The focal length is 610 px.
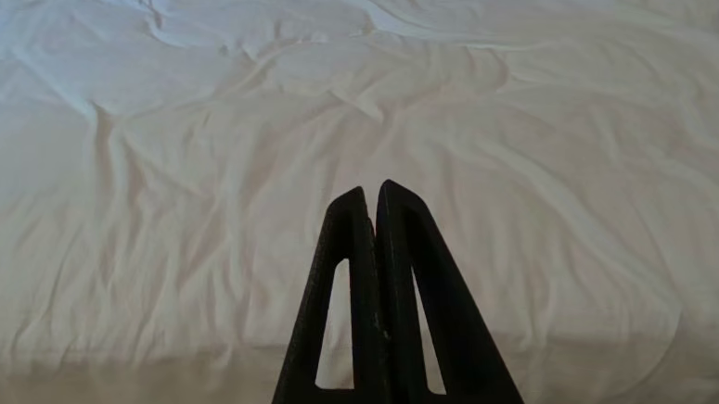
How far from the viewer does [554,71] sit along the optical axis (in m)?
0.711

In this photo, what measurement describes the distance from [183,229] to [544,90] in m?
0.418

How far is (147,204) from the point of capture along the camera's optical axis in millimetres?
526

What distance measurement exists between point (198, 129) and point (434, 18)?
0.380 m

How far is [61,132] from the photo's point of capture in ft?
2.005

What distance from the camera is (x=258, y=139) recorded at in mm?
602

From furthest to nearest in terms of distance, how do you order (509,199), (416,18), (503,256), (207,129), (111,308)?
(416,18)
(207,129)
(509,199)
(503,256)
(111,308)

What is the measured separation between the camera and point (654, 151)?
23.36 inches

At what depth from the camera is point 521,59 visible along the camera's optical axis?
0.736 m

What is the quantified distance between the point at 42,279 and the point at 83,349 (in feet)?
0.235

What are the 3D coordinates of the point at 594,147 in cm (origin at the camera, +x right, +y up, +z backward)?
(22.4, 5.2, -59.7)

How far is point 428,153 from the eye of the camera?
1.932 feet

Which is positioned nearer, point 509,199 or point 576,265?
point 576,265

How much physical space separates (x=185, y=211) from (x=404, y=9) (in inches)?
18.80

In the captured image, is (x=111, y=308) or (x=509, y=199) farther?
(x=509, y=199)

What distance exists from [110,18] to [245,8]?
0.614ft

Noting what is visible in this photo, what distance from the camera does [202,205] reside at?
1.725ft

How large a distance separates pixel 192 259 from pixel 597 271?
1.073 feet

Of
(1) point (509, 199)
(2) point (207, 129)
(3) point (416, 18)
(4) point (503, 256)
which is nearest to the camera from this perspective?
(4) point (503, 256)

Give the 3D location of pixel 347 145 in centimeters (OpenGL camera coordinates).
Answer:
(-1.4, 5.5, -59.6)

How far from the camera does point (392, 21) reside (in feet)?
2.683

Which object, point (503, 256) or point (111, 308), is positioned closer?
point (111, 308)

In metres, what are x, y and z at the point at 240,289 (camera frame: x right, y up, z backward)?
(-0.095, -0.070, -0.471)
